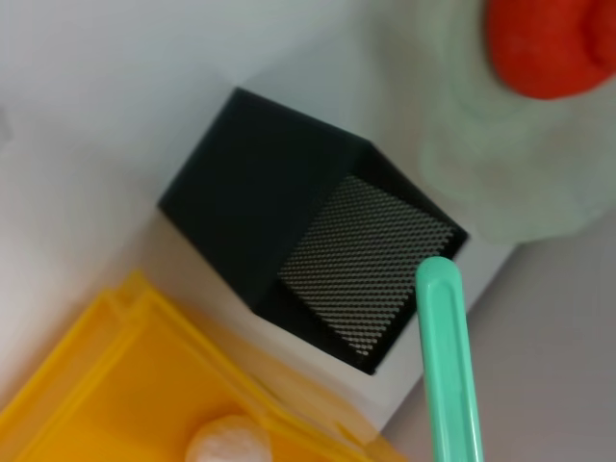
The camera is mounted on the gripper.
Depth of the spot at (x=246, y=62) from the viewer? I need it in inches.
Its depth is about 11.1in.
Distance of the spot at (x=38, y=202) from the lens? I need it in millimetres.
Estimated at 256mm.
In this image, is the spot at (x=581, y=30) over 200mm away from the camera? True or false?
True
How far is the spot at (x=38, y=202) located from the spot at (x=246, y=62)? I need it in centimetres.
Just about 11.4cm.
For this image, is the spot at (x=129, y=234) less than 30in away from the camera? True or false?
True
